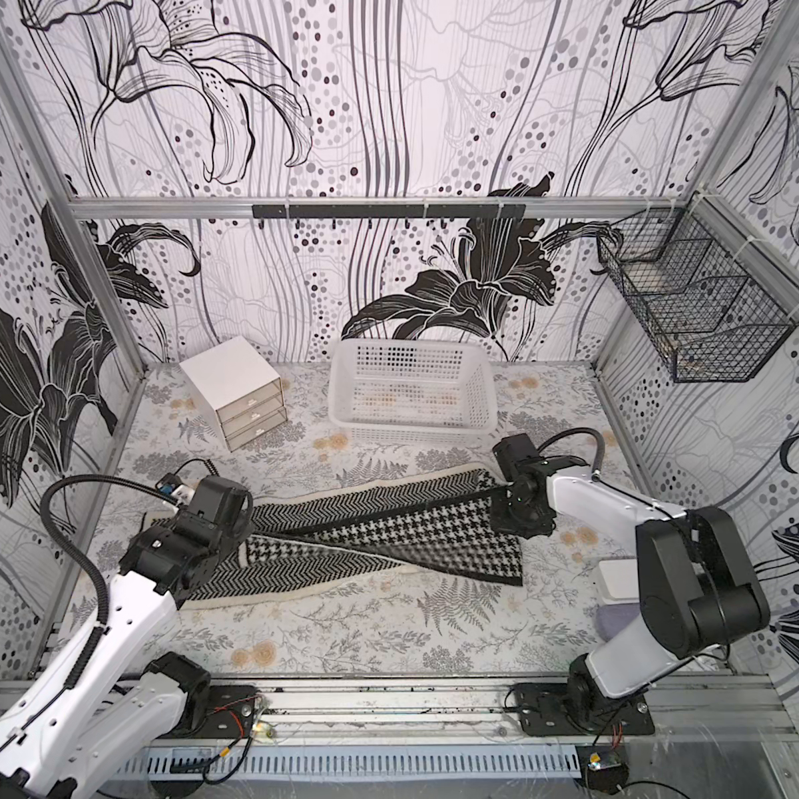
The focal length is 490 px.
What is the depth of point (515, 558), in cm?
87.3
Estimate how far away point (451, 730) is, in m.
0.739
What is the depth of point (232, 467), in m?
1.048
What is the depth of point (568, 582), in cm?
88.4
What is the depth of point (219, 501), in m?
0.581
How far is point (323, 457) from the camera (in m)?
1.066
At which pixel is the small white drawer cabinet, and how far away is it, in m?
(244, 397), 0.997 m
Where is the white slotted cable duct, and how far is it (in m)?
(533, 760), 0.713 m
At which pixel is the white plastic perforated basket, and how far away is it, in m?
(384, 391), 1.168 m
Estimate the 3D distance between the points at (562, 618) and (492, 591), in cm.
12.2
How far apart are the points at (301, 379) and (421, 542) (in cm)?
50.3
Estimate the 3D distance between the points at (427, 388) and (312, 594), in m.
0.557
